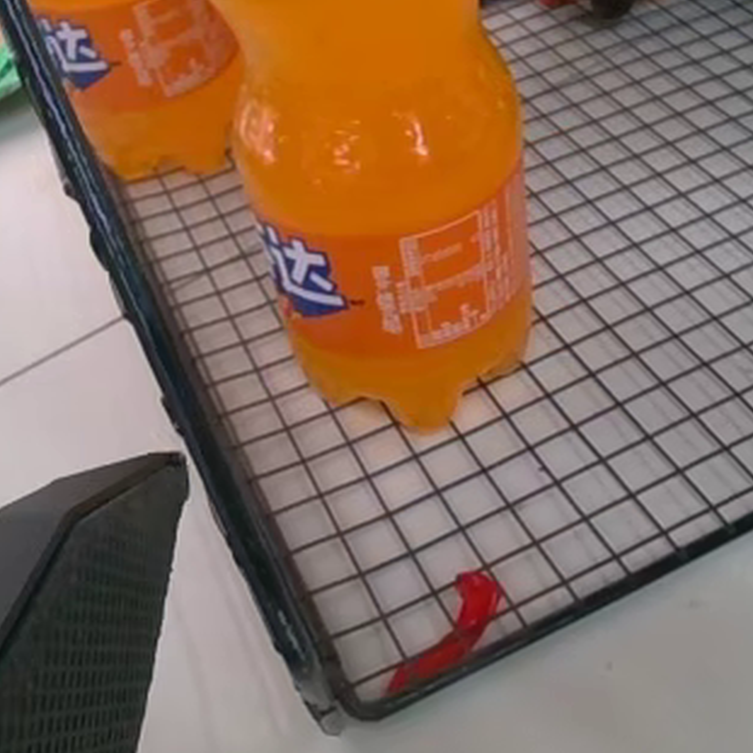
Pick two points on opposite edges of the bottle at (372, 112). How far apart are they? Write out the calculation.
True size ≈ 5.8 cm
Opposite edges: (235, 127), (517, 98)
Size in the image = √((517 - 235)² + (127 - 98)²) = 283 px
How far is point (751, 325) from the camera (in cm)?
25.0
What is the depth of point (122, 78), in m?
0.302
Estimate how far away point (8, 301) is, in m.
0.291
